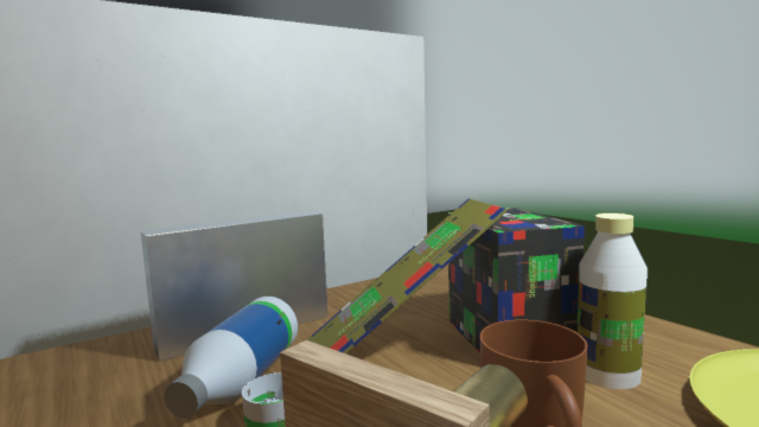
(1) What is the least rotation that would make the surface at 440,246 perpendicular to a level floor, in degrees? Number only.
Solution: 53
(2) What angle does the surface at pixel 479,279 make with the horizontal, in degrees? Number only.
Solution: 90
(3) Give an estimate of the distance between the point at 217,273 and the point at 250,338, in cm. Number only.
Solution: 12.9
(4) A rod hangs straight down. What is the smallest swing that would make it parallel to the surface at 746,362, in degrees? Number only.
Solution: 57
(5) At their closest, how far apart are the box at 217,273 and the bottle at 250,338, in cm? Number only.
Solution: 2.8
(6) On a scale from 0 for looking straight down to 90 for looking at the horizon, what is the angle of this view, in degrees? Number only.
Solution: 81
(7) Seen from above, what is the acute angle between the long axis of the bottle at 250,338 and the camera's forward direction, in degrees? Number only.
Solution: 14
